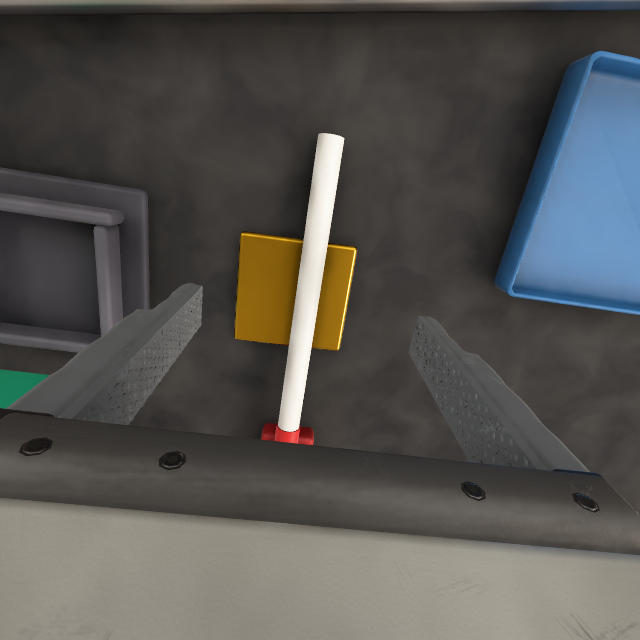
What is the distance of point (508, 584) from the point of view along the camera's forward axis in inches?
2.16

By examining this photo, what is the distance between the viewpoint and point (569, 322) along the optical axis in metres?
0.278

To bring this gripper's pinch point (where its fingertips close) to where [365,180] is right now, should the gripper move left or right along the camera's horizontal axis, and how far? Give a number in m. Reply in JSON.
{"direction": "right", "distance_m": 0.035}

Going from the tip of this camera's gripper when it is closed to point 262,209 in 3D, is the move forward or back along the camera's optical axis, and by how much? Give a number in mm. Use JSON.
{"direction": "forward", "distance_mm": 34}

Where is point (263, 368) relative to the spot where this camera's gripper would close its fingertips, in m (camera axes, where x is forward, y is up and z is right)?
(0.078, -0.038, -0.038)

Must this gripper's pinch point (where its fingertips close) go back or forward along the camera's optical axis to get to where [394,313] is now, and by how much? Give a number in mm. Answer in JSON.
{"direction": "forward", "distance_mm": 64}

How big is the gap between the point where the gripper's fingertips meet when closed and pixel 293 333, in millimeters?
44

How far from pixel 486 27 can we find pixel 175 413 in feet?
1.103

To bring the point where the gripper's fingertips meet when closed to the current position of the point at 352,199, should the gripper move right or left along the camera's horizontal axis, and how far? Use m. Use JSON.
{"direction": "right", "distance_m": 0.027}

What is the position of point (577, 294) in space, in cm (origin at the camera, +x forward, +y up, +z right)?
(26.6, 1.9, 18.8)

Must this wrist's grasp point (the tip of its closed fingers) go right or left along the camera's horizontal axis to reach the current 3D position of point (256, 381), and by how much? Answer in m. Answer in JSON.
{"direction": "left", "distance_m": 0.045}

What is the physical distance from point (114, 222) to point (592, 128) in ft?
0.972

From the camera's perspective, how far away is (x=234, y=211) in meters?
0.242

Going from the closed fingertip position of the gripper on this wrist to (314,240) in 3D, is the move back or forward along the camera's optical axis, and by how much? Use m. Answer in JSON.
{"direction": "forward", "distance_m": 0.021}

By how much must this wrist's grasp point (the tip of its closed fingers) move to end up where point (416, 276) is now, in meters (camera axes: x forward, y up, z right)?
(0.053, 0.031, 0.075)

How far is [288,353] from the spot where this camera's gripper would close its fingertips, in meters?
0.056

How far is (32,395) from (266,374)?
198 mm

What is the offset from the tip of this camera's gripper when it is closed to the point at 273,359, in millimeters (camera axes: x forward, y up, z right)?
(75, -30, -30)

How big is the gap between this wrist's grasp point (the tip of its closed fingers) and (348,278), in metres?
0.060

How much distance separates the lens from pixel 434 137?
22.9 cm
